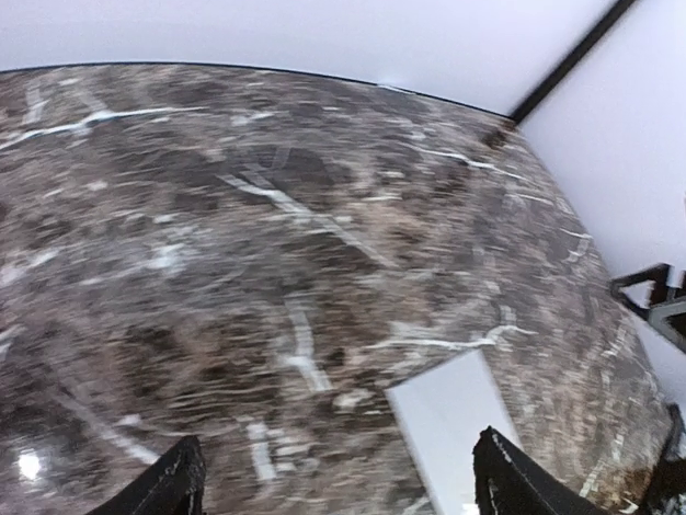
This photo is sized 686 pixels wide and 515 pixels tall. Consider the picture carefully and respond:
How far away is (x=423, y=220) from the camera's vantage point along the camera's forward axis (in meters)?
0.39

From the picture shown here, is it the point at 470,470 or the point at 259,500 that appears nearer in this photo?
the point at 259,500

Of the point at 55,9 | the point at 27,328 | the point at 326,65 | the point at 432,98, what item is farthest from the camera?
the point at 432,98

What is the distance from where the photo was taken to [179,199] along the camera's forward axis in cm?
27.0

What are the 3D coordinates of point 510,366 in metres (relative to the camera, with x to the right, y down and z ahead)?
(0.168, 0.109, 0.341)

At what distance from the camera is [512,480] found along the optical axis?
6.9 centimetres

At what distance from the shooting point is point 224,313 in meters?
0.24

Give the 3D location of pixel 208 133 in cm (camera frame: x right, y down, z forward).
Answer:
(-12.3, -11.5, 31.8)

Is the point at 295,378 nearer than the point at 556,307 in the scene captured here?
Yes

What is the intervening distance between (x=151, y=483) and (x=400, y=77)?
0.60 m

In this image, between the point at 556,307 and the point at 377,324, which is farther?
the point at 556,307

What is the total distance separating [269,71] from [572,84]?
2.144 feet

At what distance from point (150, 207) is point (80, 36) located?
0.780 ft

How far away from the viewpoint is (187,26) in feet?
1.11

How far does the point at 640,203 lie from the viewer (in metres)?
0.57

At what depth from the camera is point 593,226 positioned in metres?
0.66

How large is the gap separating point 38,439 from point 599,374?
591mm

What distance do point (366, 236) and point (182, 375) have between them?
199 millimetres

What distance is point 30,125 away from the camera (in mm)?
233

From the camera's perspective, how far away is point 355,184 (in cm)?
37.0

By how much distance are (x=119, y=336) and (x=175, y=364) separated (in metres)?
0.04

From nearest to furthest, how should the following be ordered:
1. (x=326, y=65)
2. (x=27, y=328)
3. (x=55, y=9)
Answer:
(x=27, y=328)
(x=55, y=9)
(x=326, y=65)

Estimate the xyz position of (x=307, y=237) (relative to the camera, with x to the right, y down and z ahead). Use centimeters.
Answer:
(-2.9, -1.7, 30.9)
